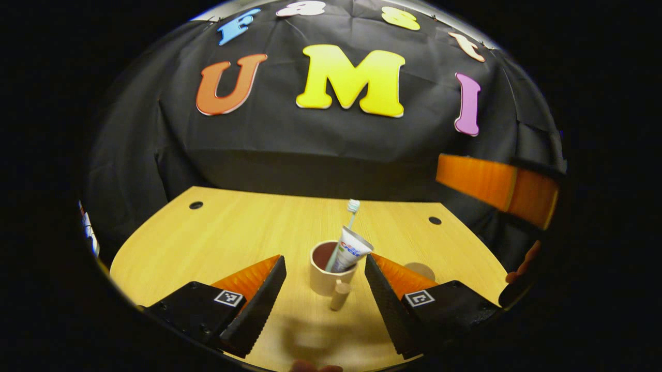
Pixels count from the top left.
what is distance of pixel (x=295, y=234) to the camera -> 36.4 cm
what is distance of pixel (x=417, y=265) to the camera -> 28.3 cm
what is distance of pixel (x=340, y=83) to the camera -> 39.4 cm
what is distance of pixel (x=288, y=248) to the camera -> 31.9 cm
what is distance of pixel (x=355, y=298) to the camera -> 21.5 cm
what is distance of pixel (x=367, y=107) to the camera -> 41.9 cm
